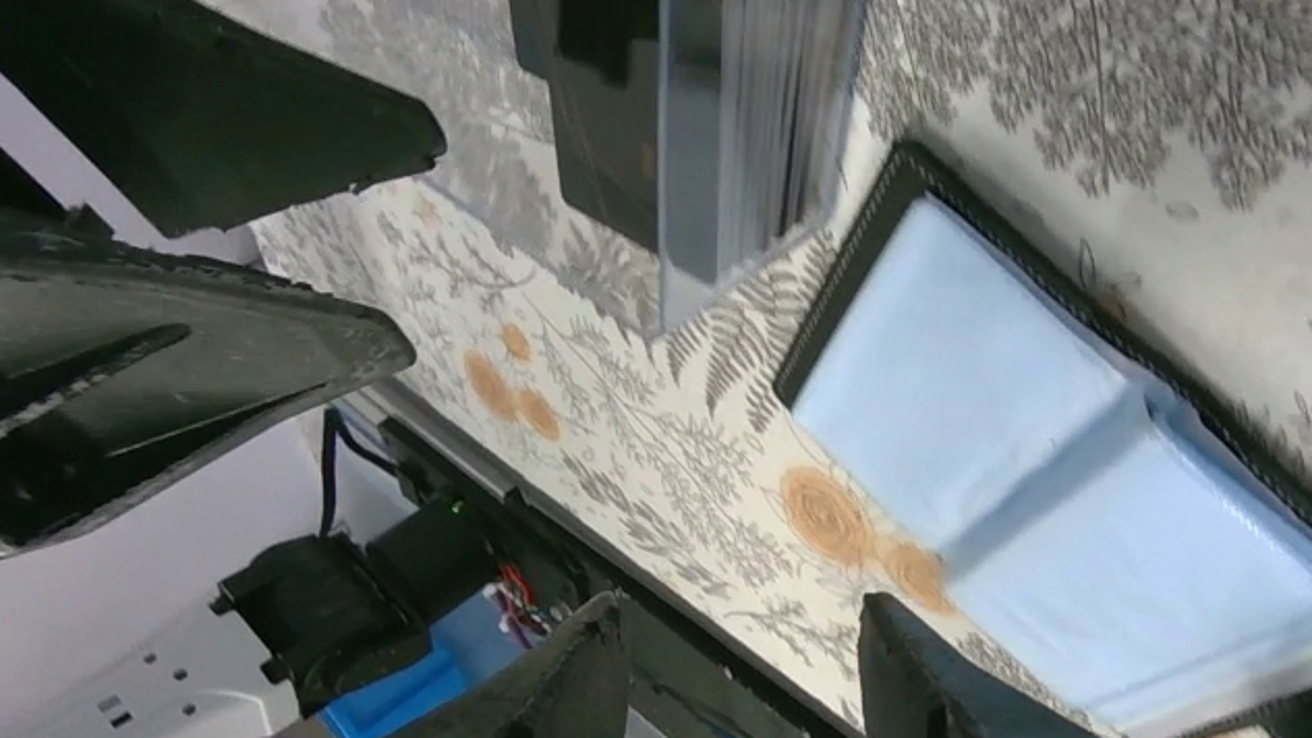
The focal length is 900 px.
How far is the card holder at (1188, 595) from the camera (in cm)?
21.7
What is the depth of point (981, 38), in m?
0.180
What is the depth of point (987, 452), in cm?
22.9
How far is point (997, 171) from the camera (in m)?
0.193
